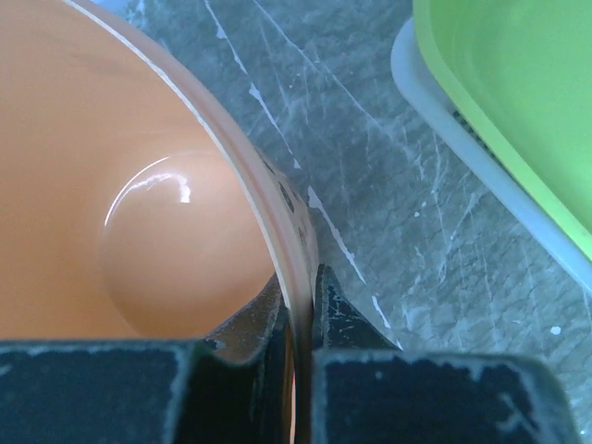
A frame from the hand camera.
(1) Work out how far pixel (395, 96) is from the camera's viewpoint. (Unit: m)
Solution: 0.354
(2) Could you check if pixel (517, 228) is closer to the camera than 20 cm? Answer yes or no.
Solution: no
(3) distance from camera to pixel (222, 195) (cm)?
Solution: 19.8
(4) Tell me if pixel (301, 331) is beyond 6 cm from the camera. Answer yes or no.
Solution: yes
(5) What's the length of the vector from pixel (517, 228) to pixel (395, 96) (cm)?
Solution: 15.5
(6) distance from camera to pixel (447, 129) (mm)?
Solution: 241
